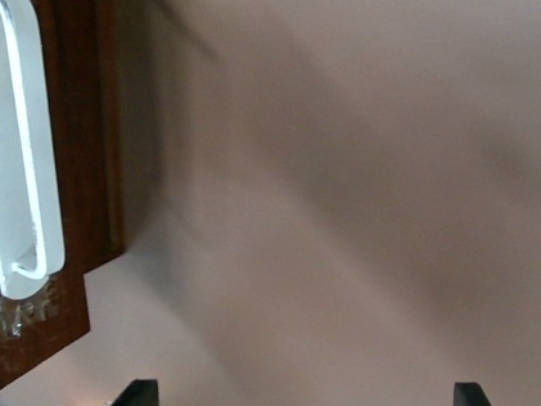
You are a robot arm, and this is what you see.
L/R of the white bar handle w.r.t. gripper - Left
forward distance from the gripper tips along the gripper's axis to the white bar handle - 14.5 cm
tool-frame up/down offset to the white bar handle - 8.6 cm up
